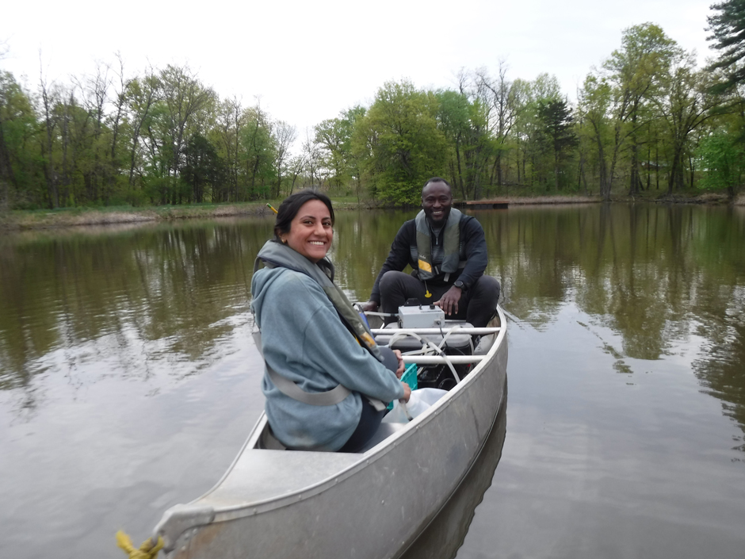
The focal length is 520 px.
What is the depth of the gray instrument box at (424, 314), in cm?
418.8
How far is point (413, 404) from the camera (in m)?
2.705
